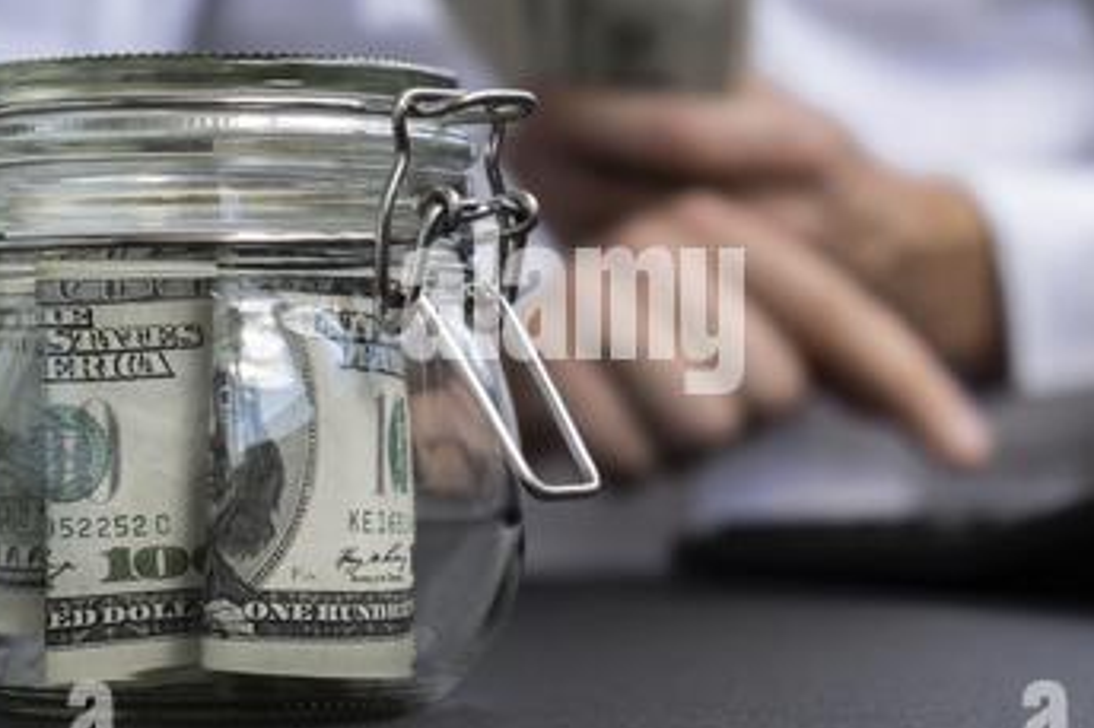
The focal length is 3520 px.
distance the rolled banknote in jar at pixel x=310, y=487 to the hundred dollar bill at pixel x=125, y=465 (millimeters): 28
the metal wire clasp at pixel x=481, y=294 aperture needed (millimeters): 28
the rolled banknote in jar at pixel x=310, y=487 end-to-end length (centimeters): 6.0
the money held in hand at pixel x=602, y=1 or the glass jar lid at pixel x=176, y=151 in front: glass jar lid
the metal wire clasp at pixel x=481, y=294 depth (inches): 23.0
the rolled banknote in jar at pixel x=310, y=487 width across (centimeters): 3.0
